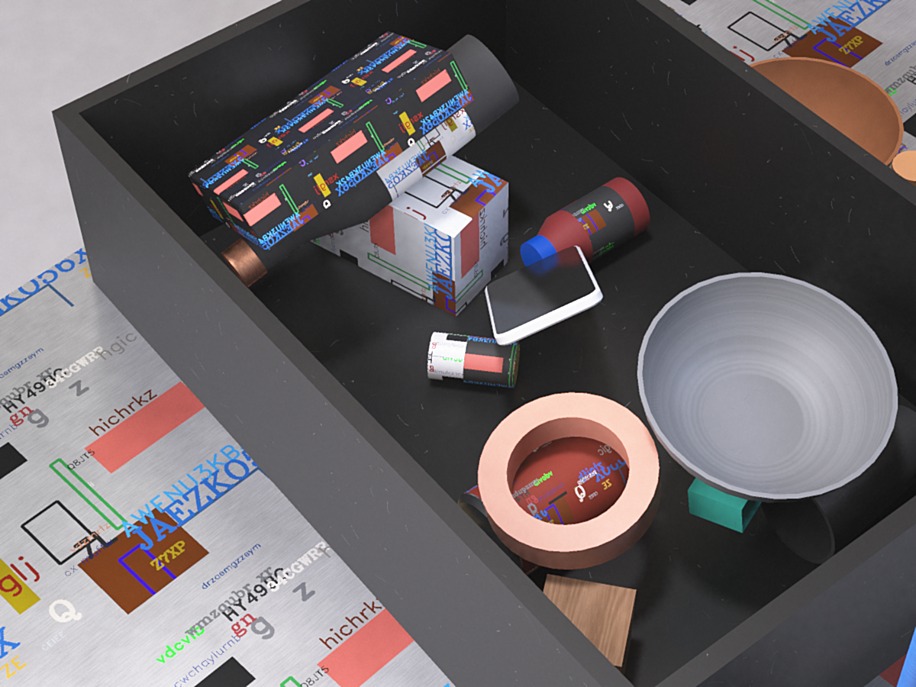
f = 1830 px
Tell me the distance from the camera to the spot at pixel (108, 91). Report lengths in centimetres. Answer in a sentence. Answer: Its depth is about 125.8 cm.
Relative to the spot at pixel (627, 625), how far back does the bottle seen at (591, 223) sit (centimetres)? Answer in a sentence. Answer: I'd say 24.1 cm.
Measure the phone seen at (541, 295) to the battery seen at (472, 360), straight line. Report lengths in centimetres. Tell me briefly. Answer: About 7.7 cm apart.
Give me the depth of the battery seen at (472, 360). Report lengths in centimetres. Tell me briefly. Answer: Close to 127.6 cm.
